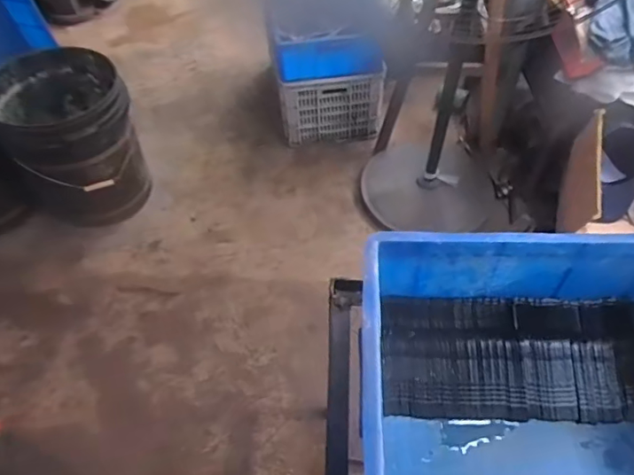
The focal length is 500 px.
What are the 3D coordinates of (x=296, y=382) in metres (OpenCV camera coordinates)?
(-0.055, 0.395, 1.372)

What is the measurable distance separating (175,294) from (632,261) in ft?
3.980

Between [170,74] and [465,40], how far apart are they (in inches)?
47.27

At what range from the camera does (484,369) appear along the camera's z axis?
0.628m

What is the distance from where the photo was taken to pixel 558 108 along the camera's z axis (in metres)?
1.678

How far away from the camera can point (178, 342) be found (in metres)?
1.380

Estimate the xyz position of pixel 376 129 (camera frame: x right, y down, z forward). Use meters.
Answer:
(0.225, -0.407, 1.882)

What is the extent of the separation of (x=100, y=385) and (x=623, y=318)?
1209 millimetres

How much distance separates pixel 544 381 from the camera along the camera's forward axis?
619 millimetres

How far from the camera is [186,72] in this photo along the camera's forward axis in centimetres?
213.7

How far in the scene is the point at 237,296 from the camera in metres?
1.500

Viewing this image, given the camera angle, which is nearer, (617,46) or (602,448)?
(602,448)

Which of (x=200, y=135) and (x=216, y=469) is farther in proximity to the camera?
(x=200, y=135)

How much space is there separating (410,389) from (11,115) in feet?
4.619

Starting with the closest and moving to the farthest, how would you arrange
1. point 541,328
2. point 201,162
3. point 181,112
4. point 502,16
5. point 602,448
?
point 602,448, point 541,328, point 502,16, point 201,162, point 181,112

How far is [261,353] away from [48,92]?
996mm

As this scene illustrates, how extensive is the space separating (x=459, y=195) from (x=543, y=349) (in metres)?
1.070

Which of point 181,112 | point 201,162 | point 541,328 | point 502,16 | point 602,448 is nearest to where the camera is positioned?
point 602,448

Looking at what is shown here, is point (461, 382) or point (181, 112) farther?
point (181, 112)

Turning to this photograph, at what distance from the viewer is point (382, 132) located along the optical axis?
1901 mm

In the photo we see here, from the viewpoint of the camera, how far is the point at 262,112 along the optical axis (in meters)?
2.050

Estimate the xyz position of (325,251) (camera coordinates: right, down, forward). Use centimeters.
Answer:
(2.9, 4.3, 159.3)

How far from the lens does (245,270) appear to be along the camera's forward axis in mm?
1556
